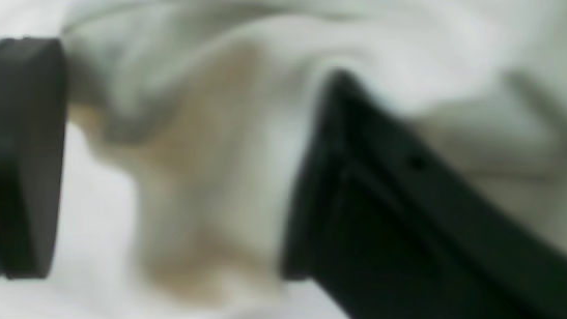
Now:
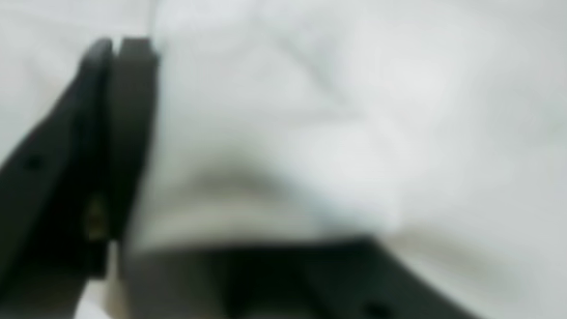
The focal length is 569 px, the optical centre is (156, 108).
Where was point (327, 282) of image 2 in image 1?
on the gripper
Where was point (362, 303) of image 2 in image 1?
on the gripper
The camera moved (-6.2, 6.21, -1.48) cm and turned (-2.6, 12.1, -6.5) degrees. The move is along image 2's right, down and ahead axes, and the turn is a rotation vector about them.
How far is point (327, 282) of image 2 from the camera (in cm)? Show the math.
In image 1: it moves with the camera, so can't triangulate
Depth by eye ≈ 6.5 cm
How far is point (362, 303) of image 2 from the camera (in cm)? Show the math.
In image 1: it moves with the camera, so can't triangulate
Depth by eye ≈ 6.1 cm
